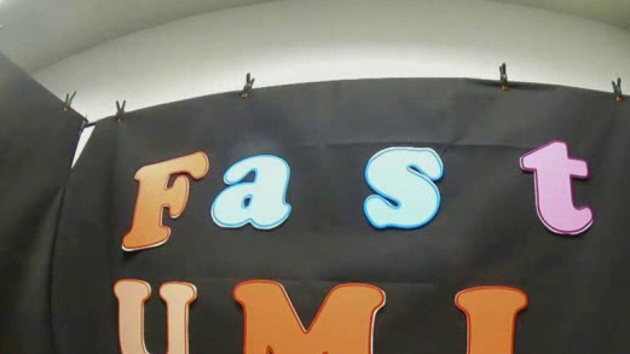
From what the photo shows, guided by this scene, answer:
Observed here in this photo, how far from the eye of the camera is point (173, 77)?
1943mm

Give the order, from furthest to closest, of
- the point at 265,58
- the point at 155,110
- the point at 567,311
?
the point at 265,58 → the point at 155,110 → the point at 567,311

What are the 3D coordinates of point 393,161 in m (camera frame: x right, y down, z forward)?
(0.186, -0.045, 0.918)

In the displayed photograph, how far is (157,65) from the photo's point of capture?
6.763ft

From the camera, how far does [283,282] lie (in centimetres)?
81.8

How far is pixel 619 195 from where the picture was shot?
2.417 feet

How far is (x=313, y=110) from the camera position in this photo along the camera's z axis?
3.487ft

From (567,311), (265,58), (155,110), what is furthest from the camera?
(265,58)

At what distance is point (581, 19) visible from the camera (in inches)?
64.72

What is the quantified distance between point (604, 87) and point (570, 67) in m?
0.191

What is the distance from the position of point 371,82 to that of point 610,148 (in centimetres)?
69.4

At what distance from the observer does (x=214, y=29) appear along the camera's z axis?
212.8 cm

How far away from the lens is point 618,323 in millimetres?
580

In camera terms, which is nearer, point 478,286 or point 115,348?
point 478,286

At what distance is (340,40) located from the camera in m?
1.799

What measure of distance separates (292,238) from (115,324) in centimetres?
55.5

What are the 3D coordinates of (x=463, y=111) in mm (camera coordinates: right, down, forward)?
(380, -213, 969)

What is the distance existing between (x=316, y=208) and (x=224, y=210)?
0.234 meters

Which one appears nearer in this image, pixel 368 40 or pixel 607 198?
pixel 607 198

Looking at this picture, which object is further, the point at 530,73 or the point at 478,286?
the point at 530,73

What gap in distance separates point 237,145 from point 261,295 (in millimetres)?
466

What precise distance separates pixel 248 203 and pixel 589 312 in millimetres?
846

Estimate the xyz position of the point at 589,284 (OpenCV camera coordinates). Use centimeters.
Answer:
(59.2, 24.0, 64.9)
